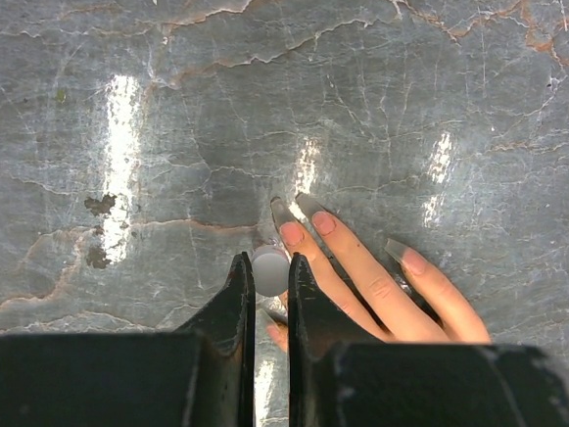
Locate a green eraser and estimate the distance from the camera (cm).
not visible

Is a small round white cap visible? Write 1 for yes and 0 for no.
1

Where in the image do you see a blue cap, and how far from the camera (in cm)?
blue cap not found

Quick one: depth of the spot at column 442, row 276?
20.1 cm

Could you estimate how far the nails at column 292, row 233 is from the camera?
18.2 cm

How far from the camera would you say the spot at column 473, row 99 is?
19.1 cm

